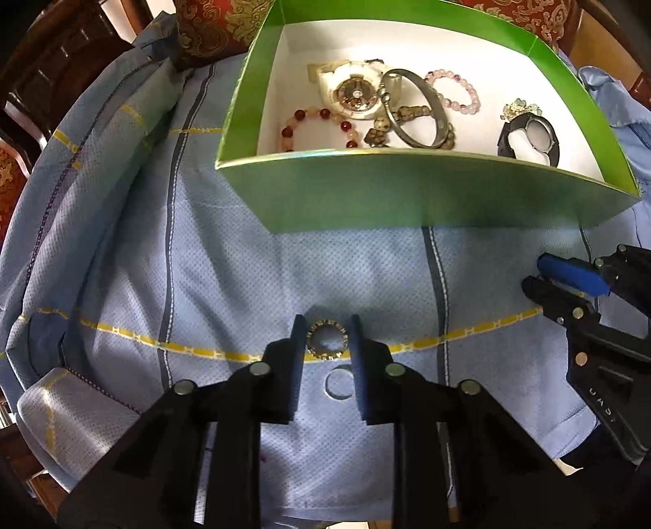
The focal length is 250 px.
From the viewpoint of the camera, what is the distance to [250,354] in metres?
0.12

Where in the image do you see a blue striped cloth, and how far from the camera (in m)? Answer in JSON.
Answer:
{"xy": [204, 264], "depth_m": 0.135}

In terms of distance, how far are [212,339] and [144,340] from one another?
5.0cm

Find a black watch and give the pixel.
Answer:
(533, 138)

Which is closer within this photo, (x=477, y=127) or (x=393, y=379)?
(x=393, y=379)

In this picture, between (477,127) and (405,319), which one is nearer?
(405,319)

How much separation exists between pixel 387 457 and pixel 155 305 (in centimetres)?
16.6

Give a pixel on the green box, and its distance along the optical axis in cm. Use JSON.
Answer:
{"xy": [406, 191], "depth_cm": 9.6}

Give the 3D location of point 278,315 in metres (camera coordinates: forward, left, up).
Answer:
(0.132, 0.025, -0.030)

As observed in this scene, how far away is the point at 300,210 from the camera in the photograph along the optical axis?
0.11m

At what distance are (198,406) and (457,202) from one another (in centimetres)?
13.4

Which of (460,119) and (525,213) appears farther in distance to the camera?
(460,119)

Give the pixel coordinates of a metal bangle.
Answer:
(415, 108)

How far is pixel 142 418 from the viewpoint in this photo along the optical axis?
1.86 inches

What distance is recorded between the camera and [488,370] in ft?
0.37

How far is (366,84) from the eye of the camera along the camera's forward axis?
13.0cm

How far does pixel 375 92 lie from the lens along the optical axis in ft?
0.43

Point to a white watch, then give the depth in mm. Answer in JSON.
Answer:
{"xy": [354, 91], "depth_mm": 139}

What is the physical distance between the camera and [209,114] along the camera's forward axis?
0.545ft

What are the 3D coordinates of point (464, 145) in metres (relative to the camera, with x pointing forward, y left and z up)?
(0.151, -0.103, 0.084)

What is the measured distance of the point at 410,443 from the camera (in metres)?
0.05

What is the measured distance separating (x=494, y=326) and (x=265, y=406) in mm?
132

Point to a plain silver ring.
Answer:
(339, 385)
